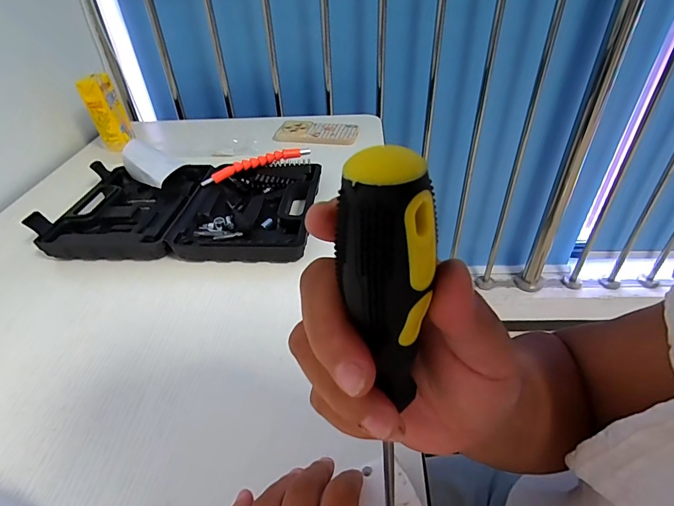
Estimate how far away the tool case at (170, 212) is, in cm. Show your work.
Opposite edges: (22, 221), (304, 223)
Actual size ≈ 39.5 cm
Size in pixels = √((304 − 22)² + (223 − 221)²) = 282 px
Focal length ≈ 390 px
Depth = focal length × actual size ÷ size in pixels = 390 × 39.5 ÷ 282 = 54.6 cm
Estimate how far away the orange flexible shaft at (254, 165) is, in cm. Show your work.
Opposite edges: (201, 183), (309, 148)
Actual size ≈ 17.1 cm
Size in pixels = √((309 − 201)² + (183 − 148)²) = 114 px
Depth = focal length × actual size ÷ size in pixels = 390 × 17.1 ÷ 114 = 58.5 cm
